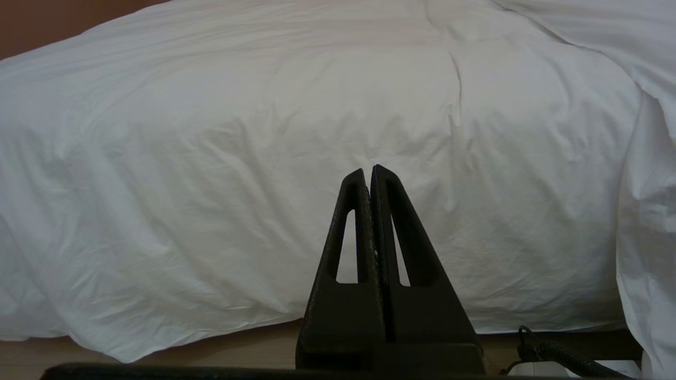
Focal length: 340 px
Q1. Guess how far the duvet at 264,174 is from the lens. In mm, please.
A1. 515

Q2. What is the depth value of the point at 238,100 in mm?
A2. 524

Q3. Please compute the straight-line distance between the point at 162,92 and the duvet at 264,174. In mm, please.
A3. 213

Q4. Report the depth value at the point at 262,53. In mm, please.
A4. 631

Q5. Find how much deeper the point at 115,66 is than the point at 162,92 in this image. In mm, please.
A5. 82

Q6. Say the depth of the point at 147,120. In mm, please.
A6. 521

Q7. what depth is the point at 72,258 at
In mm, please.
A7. 548

